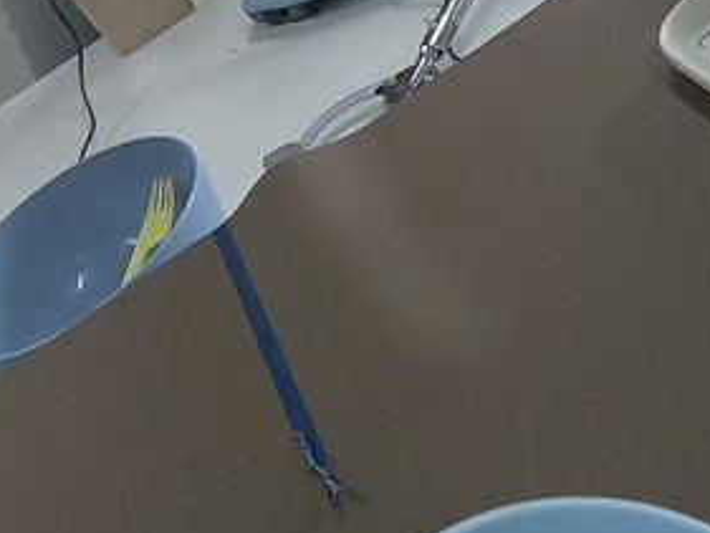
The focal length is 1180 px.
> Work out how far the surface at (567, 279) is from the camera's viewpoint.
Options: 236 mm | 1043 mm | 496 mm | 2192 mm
496 mm
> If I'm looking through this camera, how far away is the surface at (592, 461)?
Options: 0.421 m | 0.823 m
0.421 m
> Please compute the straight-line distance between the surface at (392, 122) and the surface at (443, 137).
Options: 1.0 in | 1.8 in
1.8 in
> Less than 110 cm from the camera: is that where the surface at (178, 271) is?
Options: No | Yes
Yes
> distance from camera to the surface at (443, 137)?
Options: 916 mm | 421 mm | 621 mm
621 mm
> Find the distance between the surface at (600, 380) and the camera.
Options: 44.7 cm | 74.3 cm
44.7 cm
